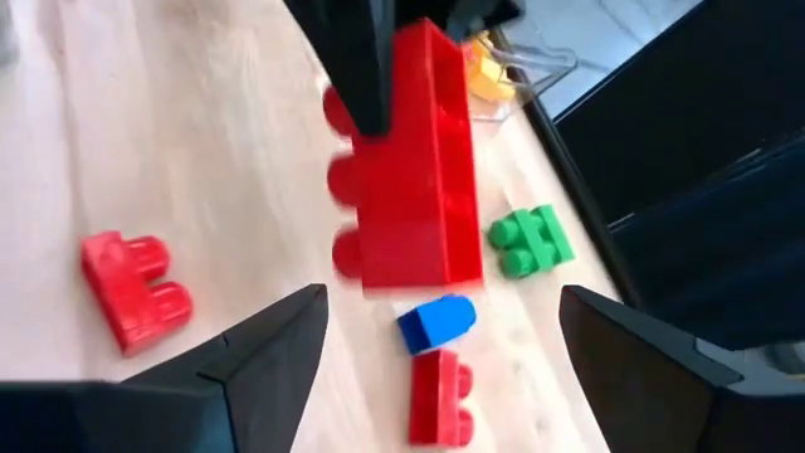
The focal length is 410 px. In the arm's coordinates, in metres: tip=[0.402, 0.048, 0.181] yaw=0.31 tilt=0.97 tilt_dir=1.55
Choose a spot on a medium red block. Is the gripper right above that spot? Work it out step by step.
Medium red block: pixel (440, 425)
Spot straight below the gripper: (295, 397)
Error right in the picture ~ 0.093 m
Error up in the picture ~ -0.015 m
Picture right, in the arm's axes = (cos(yaw), sin(yaw)) = (cos(0.31), sin(0.31)) = (0.952, 0.305)
Picture up, in the arm's axes = (-sin(yaw), cos(yaw)) = (-0.305, 0.952)
Move = error right * picture right + error up * picture up = 0.093 * (0.952, 0.305) + (-0.015) * (-0.305, 0.952) = (0.093, 0.014) m
New position = tip + move = (0.402, 0.048) + (0.093, 0.014) = (0.495, 0.062) m
Length of the move = sqrt(0.093**2 + 0.014**2) = 0.094 m
Lined up (within 0.02 m)? 0.094 >= 0.02, so no
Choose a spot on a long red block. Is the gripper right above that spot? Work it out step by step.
Long red block: pixel (146, 310)
Spot straight below the gripper: (295, 397)
Error right in the picture ~ -0.091 m
Error up in the picture ~ 0.032 m
Picture right, in the arm's axes = (cos(yaw), sin(yaw)) = (cos(0.31), sin(0.31)) = (0.952, 0.305)
Picture up, in the arm's axes = (-sin(yaw), cos(yaw)) = (-0.305, 0.952)
Move = error right * picture right + error up * picture up = -0.091 * (0.952, 0.305) + 0.032 * (-0.305, 0.952) = (-0.096, 0.003) m
New position = tip + move = (0.402, 0.048) + (-0.096, 0.003) = (0.306, 0.051) m
Length of the move = sqrt((-0.096)**2 + 0.003**2) = 0.096 m
Lined up (within 0.02 m)? 0.096 >= 0.02, so no
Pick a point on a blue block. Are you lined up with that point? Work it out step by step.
Blue block: pixel (440, 320)
Spot straight below the gripper: (295, 397)
Error right in the picture ~ 0.095 m
Error up in the picture ~ 0.057 m
Picture right, in the arm's axes = (cos(yaw), sin(yaw)) = (cos(0.31), sin(0.31)) = (0.952, 0.305)
Picture up, in the arm's axes = (-sin(yaw), cos(yaw)) = (-0.305, 0.952)
Move = error right * picture right + error up * picture up = 0.095 * (0.952, 0.305) + 0.057 * (-0.305, 0.952) = (0.073, 0.083) m
New position = tip + move = (0.402, 0.048) + (0.073, 0.083) = (0.475, 0.131) m
Length of the move = sqrt(0.073**2 + 0.083**2) = 0.111 m
Lined up (within 0.02 m)? 0.111 >= 0.02, so no
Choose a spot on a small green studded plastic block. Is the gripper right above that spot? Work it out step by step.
Small green studded plastic block: pixel (526, 237)
Spot straight below the gripper: (295, 397)
Error right in the picture ~ 0.201 m
Error up in the picture ~ 0.157 m
Picture right, in the arm's axes = (cos(yaw), sin(yaw)) = (cos(0.31), sin(0.31)) = (0.952, 0.305)
Picture up, in the arm's axes = (-sin(yaw), cos(yaw)) = (-0.305, 0.952)
Move = error right * picture right + error up * picture up = 0.201 * (0.952, 0.305) + 0.157 * (-0.305, 0.952) = (0.143, 0.211) m
New position = tip + move = (0.402, 0.048) + (0.143, 0.211) = (0.545, 0.259) m
Length of the move = sqrt(0.143**2 + 0.211**2) = 0.255 m
Lined up (within 0.02 m)? 0.255 >= 0.02, so no
